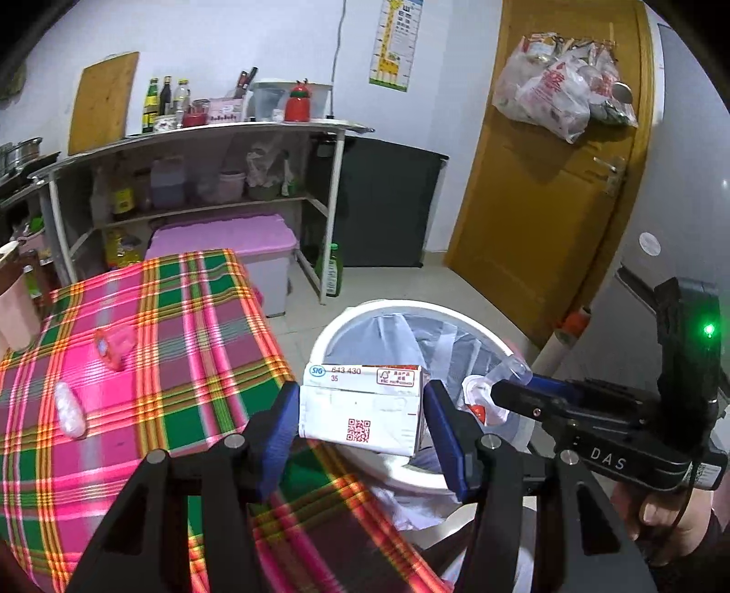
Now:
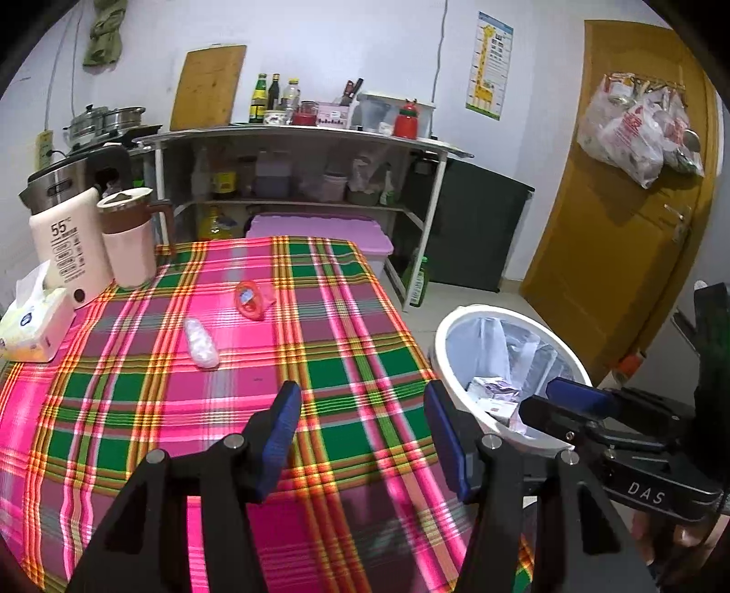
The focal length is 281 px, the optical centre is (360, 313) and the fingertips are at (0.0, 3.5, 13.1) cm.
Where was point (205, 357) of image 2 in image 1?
[69, 428]
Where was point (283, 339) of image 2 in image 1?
[141, 390]
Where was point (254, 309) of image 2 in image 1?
[111, 360]
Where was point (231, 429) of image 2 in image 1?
[103, 504]
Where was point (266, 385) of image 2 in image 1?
[127, 450]
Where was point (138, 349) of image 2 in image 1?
[29, 422]
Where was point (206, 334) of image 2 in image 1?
[71, 398]
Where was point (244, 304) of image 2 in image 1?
[104, 355]
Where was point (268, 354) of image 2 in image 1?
[128, 412]
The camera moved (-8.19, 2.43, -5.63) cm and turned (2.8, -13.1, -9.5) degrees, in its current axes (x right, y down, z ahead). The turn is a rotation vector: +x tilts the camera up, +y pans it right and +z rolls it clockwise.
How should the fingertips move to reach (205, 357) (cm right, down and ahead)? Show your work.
In image 1: (69, 428)
Lens distortion: too large to triangulate
Depth by eye ~ 22.7 cm
Right of the camera ~ -14.2 cm
Down from the camera ~ 4.0 cm
From the fingertips = (right, down, depth) - fingertips = (-14.2, 4.0, 22.7) - (0.0, 3.5, 13.1) = (-14.2, 0.5, 9.6) cm
Is that point where the fingertips would close? no
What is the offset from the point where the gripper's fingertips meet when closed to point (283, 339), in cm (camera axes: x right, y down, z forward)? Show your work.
In image 1: (141, 390)
Lens distortion: too large to triangulate
Depth by eye ~ 29.2 cm
Right of the camera ~ -8.2 cm
Down from the camera ~ 2.7 cm
From the fingertips = (right, down, depth) - fingertips = (-8.2, 2.7, 29.2) - (0.0, 3.5, 13.1) = (-8.2, -0.8, 16.1) cm
Is that point where the fingertips would close? no
